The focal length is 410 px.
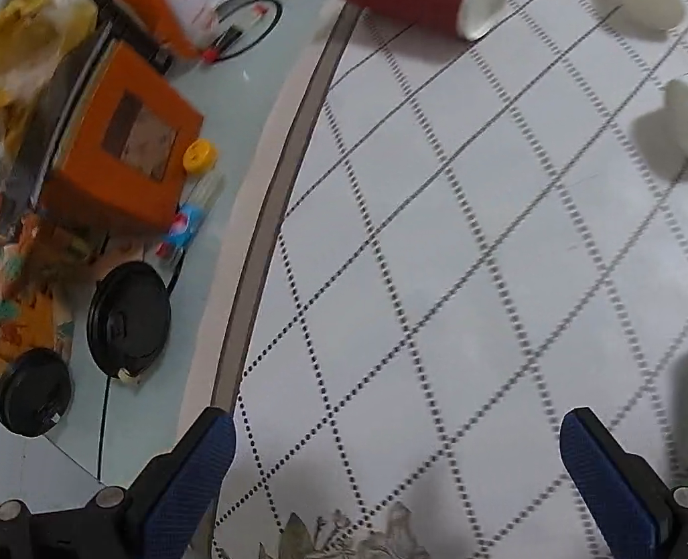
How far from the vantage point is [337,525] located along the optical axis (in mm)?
206

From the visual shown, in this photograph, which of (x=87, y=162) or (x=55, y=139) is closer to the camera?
(x=55, y=139)

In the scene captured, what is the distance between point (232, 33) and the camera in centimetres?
35.6

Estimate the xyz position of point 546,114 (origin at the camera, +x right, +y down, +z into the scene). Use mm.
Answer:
(126, -107, 224)

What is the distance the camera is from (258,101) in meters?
0.32

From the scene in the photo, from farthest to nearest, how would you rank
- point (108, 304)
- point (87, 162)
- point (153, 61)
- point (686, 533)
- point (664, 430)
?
1. point (153, 61)
2. point (108, 304)
3. point (87, 162)
4. point (664, 430)
5. point (686, 533)

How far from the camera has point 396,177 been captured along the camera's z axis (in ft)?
0.81

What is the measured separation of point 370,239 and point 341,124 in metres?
0.09

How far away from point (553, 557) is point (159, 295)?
30.9 cm

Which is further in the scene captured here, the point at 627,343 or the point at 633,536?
the point at 627,343

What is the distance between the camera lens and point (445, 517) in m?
0.19

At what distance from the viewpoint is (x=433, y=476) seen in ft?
0.64

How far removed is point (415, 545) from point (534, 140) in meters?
0.25

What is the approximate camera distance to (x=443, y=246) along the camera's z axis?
0.23 m

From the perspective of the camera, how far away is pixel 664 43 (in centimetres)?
20.3

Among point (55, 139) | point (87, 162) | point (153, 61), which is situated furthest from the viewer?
point (153, 61)

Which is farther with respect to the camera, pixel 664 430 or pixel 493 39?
pixel 493 39

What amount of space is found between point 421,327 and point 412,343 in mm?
10

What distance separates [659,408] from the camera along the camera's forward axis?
6.29 inches

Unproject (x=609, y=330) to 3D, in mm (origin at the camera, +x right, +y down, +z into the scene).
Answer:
(138, 26, 181)

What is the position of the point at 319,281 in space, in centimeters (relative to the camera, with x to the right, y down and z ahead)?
(-1.5, 0.1, 24.8)

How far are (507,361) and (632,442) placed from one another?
8.3cm

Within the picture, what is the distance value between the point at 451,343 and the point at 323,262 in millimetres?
91
